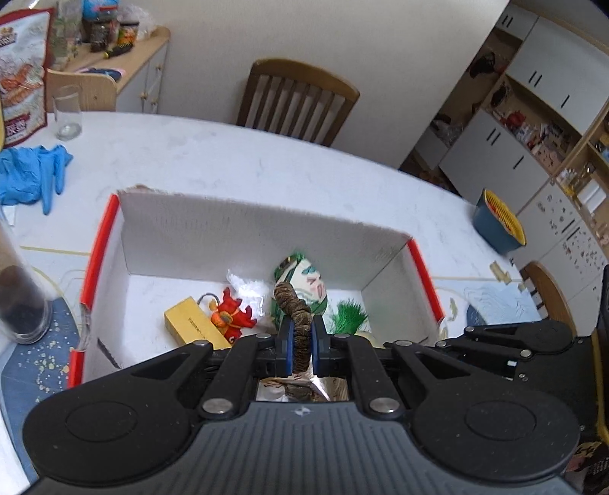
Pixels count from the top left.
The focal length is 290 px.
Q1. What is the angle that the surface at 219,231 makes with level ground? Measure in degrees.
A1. 85°

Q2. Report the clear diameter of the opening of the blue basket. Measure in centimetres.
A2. 16.5 cm

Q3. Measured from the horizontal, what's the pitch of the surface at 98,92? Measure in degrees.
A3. 88°

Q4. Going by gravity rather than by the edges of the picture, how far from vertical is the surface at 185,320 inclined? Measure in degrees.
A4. 88°

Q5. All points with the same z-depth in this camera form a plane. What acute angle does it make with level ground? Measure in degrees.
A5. 45°

